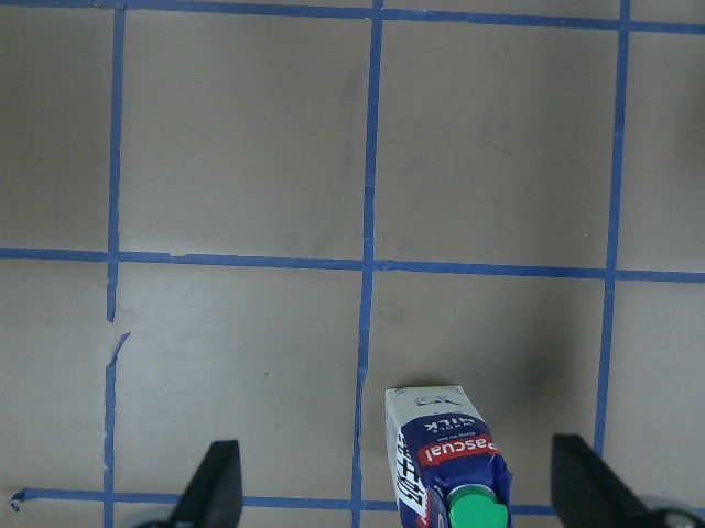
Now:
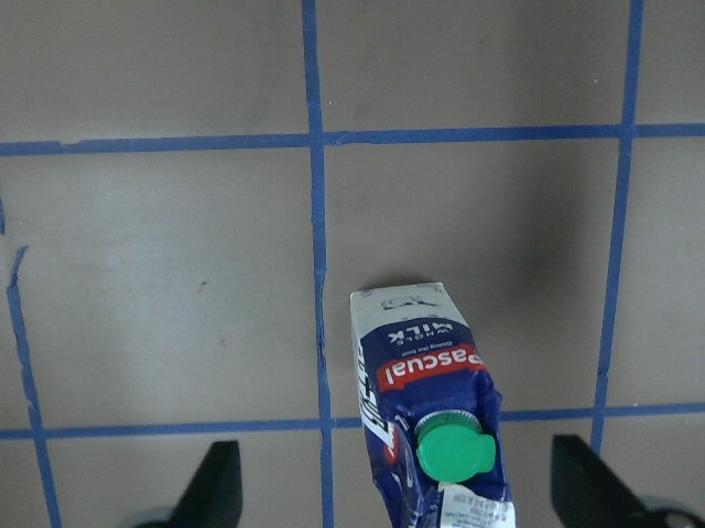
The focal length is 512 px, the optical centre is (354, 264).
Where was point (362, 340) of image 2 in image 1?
[403, 428]
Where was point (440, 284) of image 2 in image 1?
[459, 387]
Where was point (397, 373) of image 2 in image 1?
[434, 453]
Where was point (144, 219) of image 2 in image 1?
[226, 318]
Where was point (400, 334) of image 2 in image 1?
[434, 425]
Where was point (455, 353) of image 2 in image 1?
[478, 441]
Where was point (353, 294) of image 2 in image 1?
[388, 390]
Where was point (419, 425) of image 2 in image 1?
[450, 494]
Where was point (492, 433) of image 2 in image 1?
[505, 503]
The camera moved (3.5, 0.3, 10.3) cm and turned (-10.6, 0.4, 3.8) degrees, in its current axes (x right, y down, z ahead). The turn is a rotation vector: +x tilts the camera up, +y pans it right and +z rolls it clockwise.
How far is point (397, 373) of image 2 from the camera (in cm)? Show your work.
Same point in image 1: (434, 453)
Lens distortion: small
Without the rotation = (434, 453) rotated by (10.6, -0.4, -3.8) degrees = (435, 346)
Disparity in x = 435 − 397 = 38 px
Pixels from centre = 435 − 354 = 81 px
Depth = (focal length × move right − pixels from centre × move ahead) ÷ disparity = (512 × 3.5 − 81 × 10.3) ÷ 38 = (1792 − 834.3) ÷ 38 = 957.7 ÷ 38 = 25.2 cm
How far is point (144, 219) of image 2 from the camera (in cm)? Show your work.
Same point in image 1: (226, 318)
Lens distortion: small
Without the rotation = (226, 318) rotated by (10.6, -0.4, -3.8) degrees = (223, 232)
Disparity in x = 223 − 144 = 79 px
Pixels from centre = 223 − 354 = -131 px
Depth = (focal length × move right − pixels from centre × move ahead) ÷ disparity = (512 × 3.5 − (-131) × 10.3) ÷ 79 = (1792 − (-1349.3)) ÷ 79 = 3141.3 ÷ 79 = 39.8 cm
